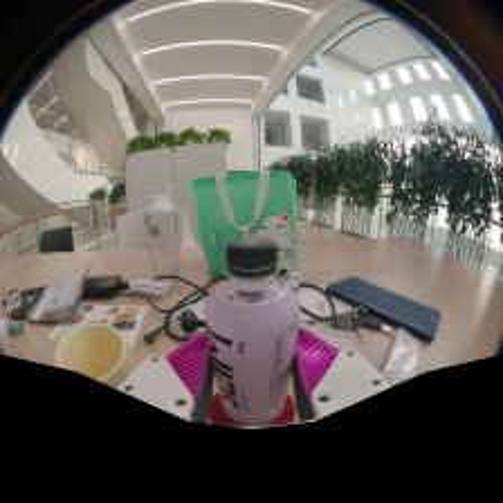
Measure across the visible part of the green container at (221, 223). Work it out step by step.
Real size ≈ 24.1 cm
Edge pixels: (198, 225), (294, 218)
Apparent size = √((294 - 198)² + (225 - 218)²) = 96 px
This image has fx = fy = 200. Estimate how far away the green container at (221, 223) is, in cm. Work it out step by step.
Depth = focal length · real size / apparent size = 200 · 24.1 / 96 = 50.2 cm
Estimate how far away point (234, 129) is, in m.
6.38
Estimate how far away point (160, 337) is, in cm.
25.7
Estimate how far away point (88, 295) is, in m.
0.33
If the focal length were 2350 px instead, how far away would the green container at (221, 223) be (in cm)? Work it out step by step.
Depth = focal length · real size / apparent size = 2350 · 24.1 / 96 = 589.9 cm
